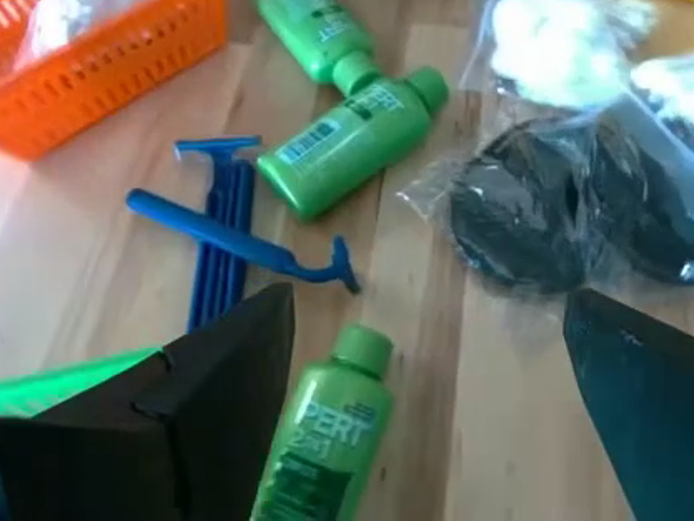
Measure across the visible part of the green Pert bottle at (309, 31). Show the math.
True size ≈ 3.6 cm
Edge pixels: (289, 48), (340, 6)
Size in pixels = sqrt((340 - 289)^2 + (48 - 6)^2) = 66 px
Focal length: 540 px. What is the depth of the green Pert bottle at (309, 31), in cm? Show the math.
Depth = focal length * true size / size in pixels = 540 * 3.6 / 66 = 29.5 cm
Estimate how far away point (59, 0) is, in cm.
23.9
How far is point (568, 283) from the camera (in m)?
0.238
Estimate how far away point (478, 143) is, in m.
0.275
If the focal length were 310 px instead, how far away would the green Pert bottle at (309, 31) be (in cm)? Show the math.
Depth = focal length * true size / size in pixels = 310 * 3.6 / 66 = 16.9 cm
